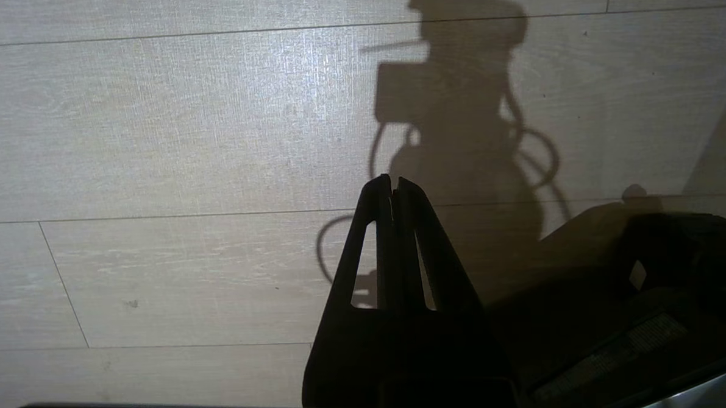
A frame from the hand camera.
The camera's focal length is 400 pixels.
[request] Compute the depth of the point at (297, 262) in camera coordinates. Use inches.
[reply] 19.2 in
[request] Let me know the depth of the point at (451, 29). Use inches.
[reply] 15.3 in
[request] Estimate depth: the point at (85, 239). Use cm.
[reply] 48.1 cm
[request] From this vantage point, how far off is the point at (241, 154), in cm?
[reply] 43.6 cm
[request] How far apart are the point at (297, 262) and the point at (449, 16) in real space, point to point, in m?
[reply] 0.319 m
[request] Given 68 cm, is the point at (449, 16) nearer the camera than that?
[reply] yes
